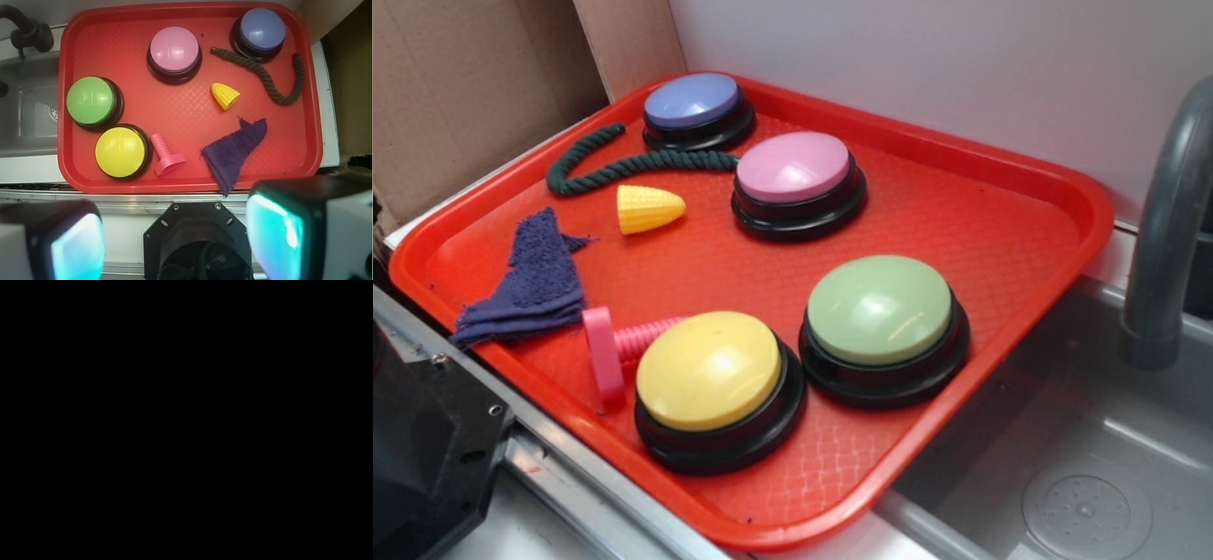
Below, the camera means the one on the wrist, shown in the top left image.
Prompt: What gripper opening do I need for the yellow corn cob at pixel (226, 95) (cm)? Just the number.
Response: 2.7

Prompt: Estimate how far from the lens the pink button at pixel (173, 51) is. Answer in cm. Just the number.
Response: 27.0

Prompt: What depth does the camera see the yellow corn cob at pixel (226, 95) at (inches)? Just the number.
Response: 10.7

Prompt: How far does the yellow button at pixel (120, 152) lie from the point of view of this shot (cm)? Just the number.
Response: 26.8

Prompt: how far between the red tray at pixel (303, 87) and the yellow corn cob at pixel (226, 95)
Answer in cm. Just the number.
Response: 13.9

